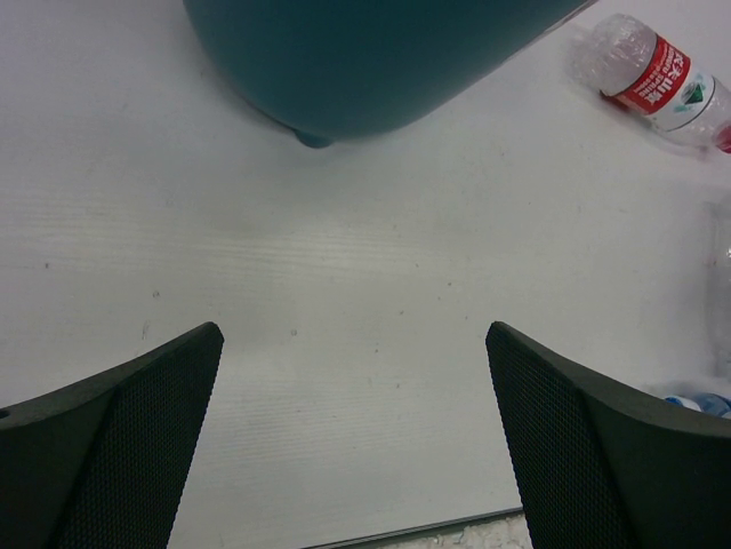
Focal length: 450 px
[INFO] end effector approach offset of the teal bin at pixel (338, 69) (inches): 5.3
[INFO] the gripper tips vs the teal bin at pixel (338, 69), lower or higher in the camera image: lower
